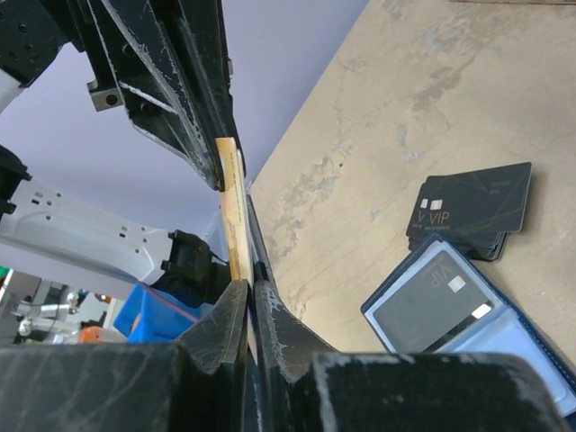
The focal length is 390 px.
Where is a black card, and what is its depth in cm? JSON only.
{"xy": [471, 202], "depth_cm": 30.9}
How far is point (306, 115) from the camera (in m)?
0.665
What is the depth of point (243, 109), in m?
0.754
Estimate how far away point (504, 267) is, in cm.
27.9
